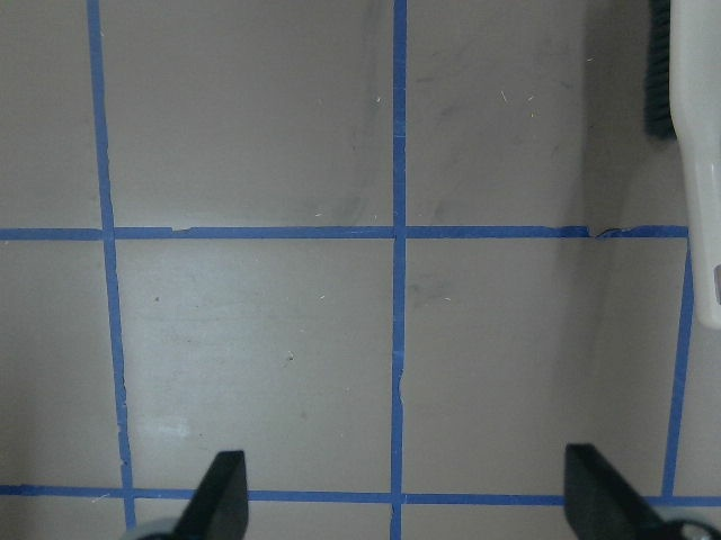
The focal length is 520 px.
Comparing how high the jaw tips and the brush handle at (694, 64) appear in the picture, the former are lower.
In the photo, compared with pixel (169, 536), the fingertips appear higher.
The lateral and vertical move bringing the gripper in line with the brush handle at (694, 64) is 208 mm to the right and 176 mm up.
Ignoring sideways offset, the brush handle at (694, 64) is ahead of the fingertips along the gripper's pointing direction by 209 mm.
